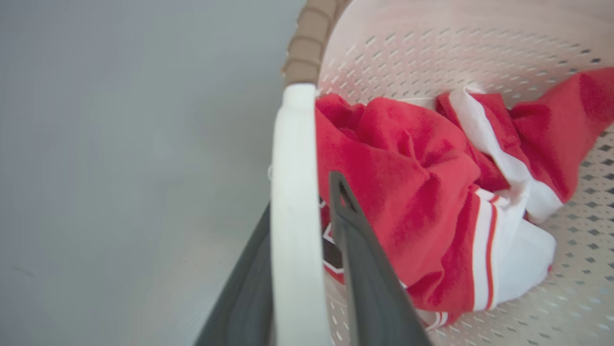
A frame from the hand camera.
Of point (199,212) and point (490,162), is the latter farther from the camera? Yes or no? No
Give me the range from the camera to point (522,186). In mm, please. About 164 mm
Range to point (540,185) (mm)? About 160 mm
